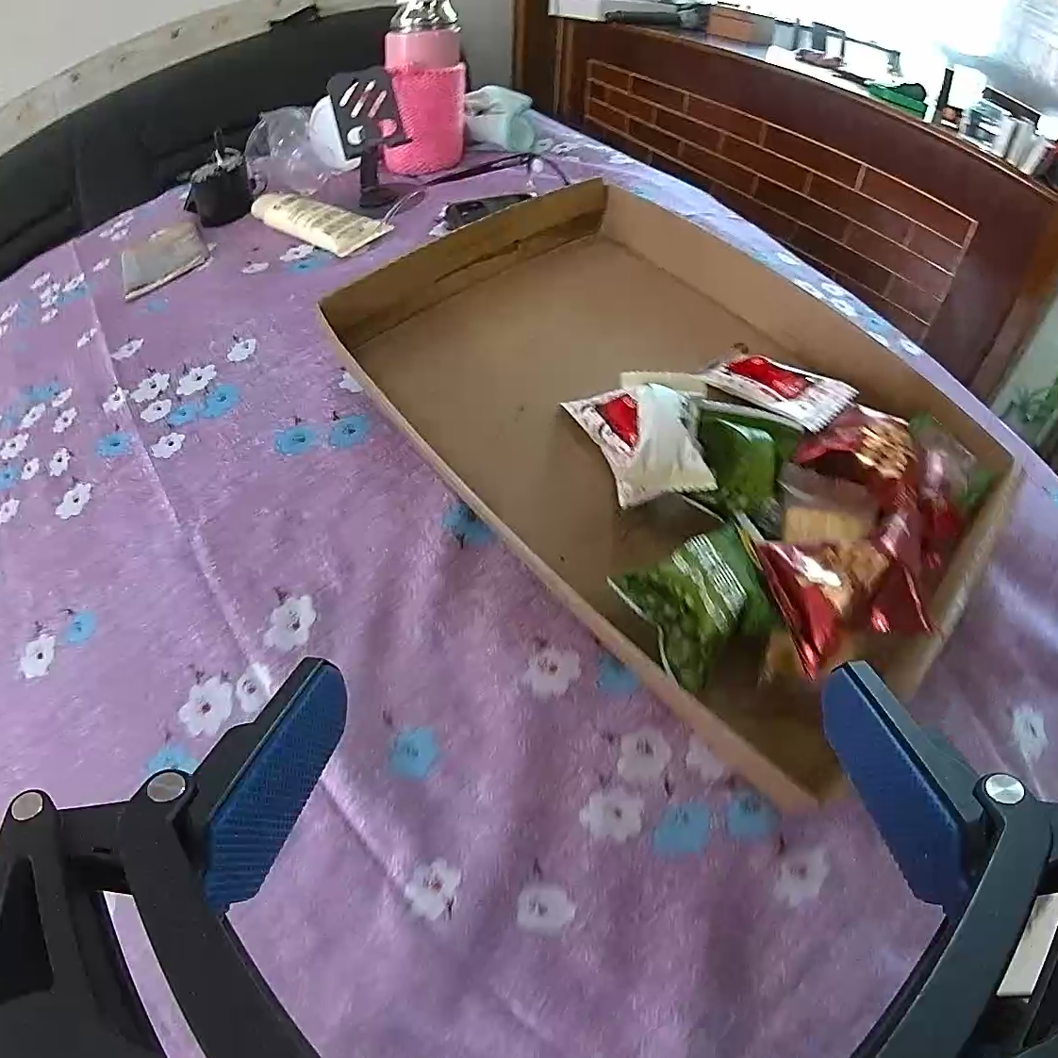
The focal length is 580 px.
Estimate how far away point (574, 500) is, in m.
0.243
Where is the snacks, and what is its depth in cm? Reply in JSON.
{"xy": [793, 527], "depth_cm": 21.2}
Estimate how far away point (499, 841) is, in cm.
16.5
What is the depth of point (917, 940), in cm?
13.4
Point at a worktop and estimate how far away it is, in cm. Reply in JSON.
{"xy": [122, 561], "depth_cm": 21.3}
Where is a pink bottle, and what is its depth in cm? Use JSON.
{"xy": [425, 98], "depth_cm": 41.1}
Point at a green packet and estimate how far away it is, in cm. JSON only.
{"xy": [702, 599], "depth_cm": 18.8}
